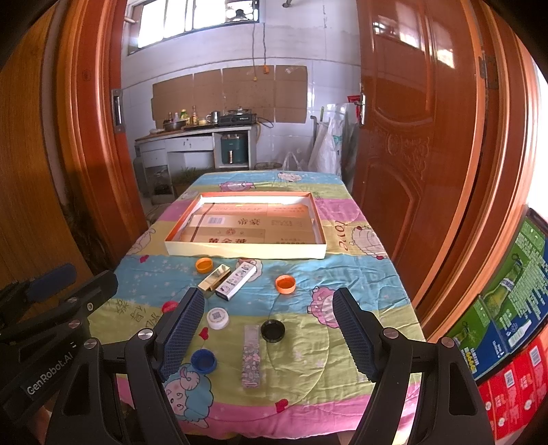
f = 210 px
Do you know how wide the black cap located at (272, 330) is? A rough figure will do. About 0.03 meters.
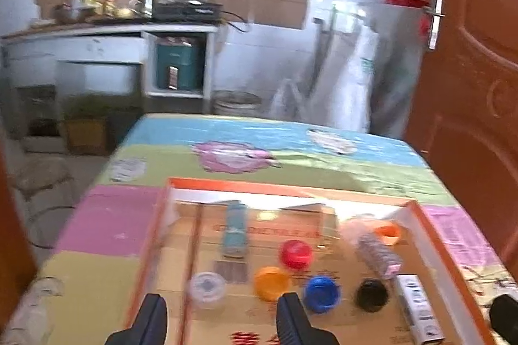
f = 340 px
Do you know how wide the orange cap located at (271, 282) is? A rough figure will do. About 0.03 meters.
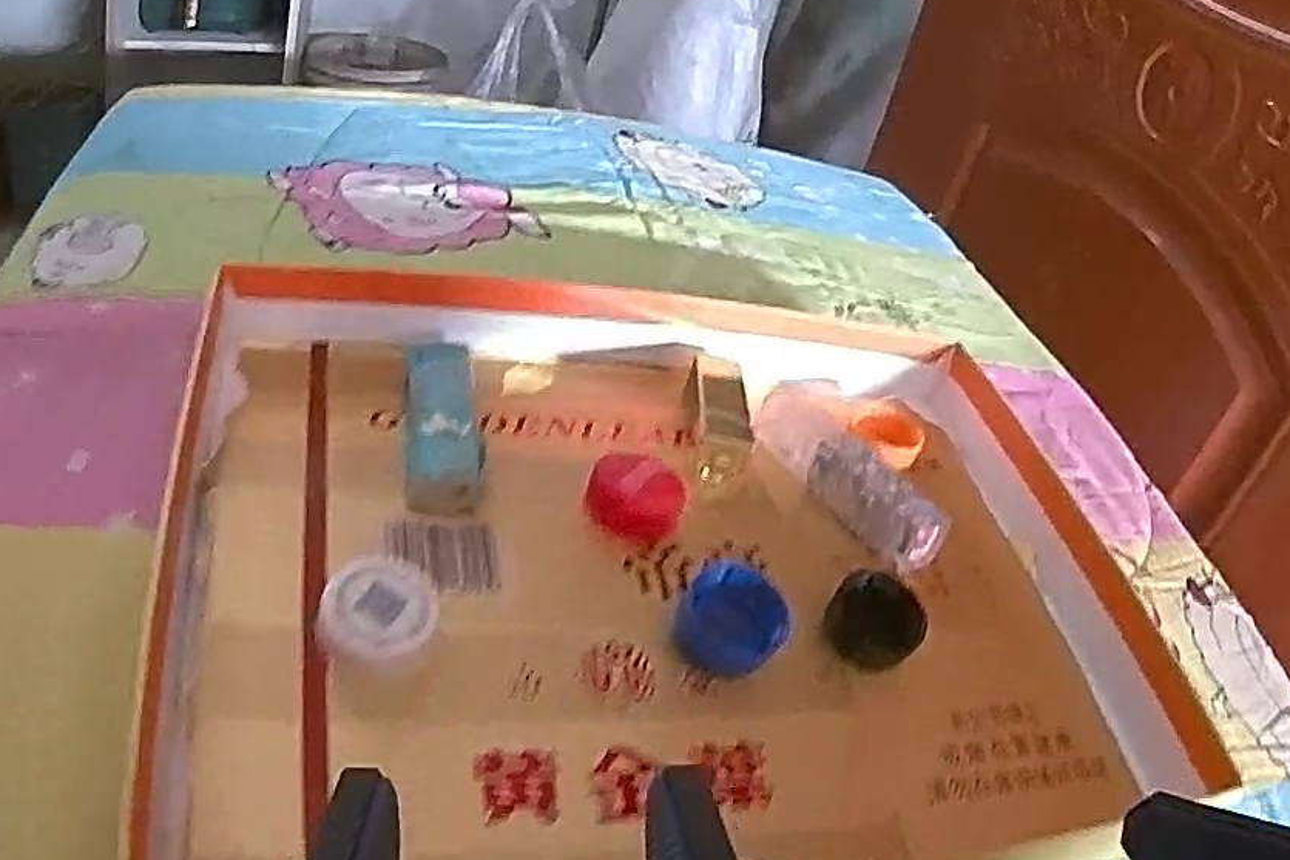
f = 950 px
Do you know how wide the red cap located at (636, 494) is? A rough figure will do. About 0.03 meters.
